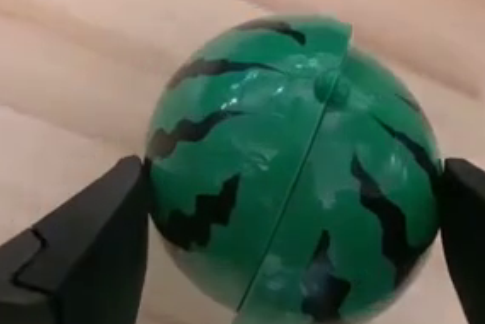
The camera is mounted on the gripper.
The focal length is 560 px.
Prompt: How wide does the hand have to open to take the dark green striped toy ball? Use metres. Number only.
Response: 0.053

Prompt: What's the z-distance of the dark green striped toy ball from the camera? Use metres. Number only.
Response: 0.090

